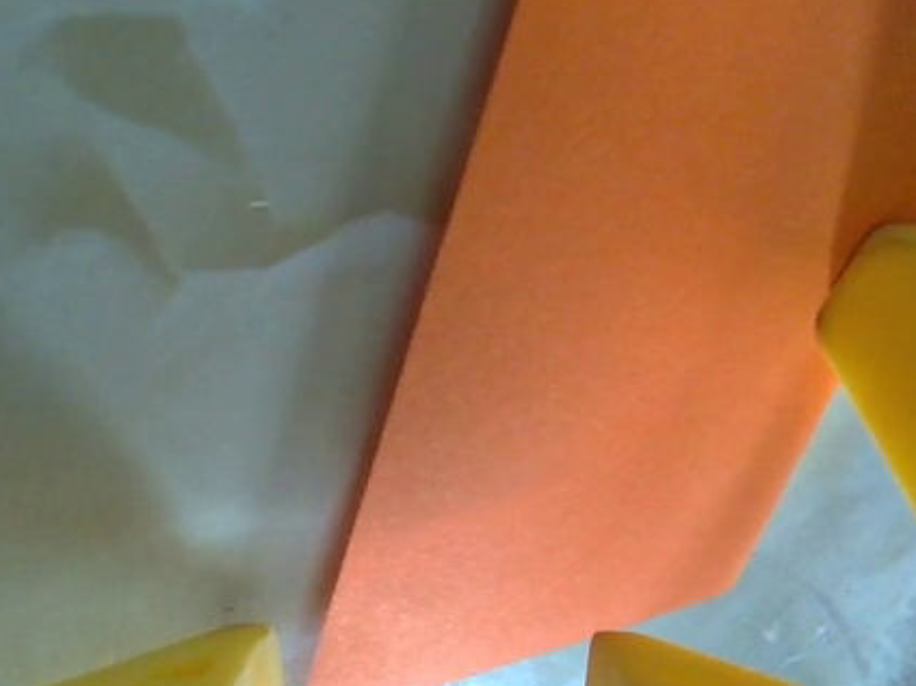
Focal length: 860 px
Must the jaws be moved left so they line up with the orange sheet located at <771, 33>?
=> No
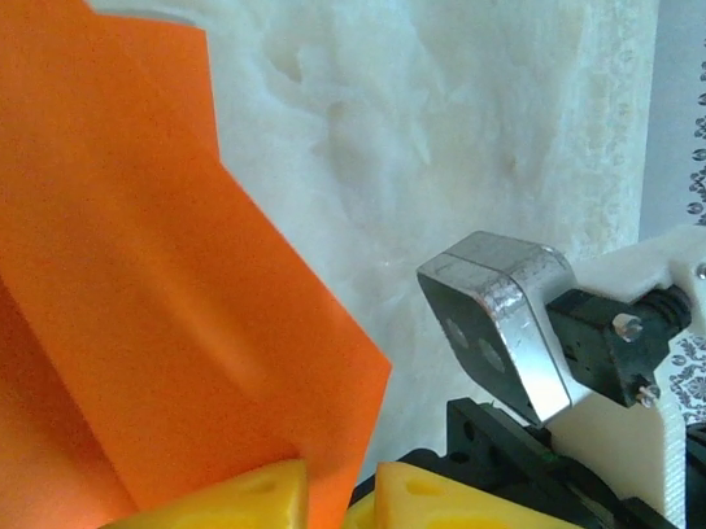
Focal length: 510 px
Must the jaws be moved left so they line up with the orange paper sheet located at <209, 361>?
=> Yes
